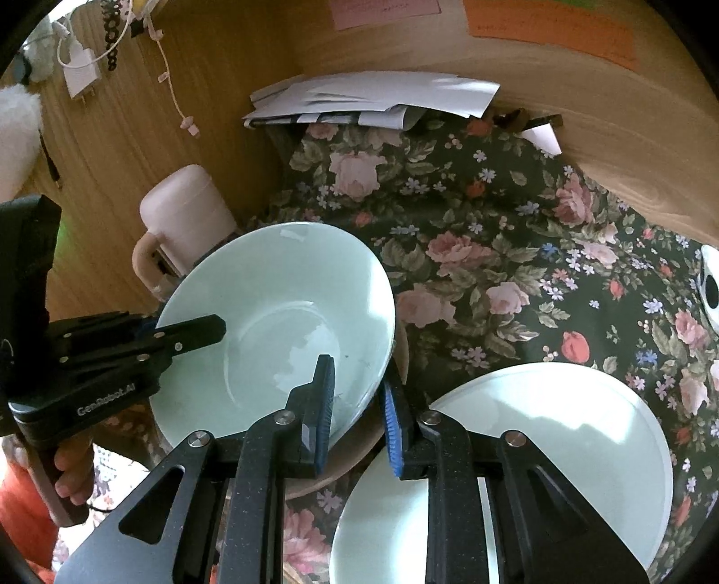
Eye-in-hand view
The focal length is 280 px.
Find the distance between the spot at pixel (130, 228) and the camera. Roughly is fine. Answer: about 22cm
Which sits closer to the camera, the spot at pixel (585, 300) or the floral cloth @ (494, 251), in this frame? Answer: the spot at pixel (585, 300)
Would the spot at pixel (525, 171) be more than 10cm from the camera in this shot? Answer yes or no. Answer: yes
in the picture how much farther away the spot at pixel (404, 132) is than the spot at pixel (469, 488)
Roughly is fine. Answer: about 16cm
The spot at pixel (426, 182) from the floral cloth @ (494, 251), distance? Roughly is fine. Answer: about 9cm
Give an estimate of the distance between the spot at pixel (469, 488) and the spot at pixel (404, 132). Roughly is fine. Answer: about 25cm
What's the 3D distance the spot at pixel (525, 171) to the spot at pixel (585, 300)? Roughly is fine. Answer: about 12cm
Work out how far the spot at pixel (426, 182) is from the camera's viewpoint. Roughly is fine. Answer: about 23cm
